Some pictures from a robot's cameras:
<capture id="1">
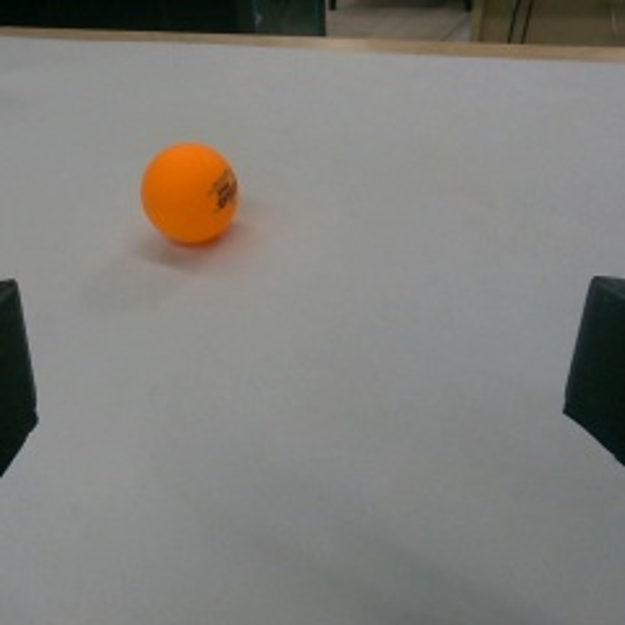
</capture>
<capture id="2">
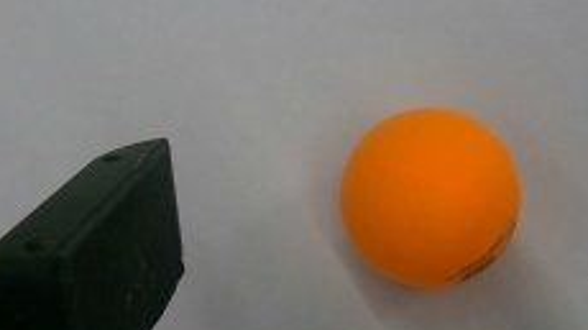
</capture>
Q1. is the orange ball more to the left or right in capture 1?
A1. left

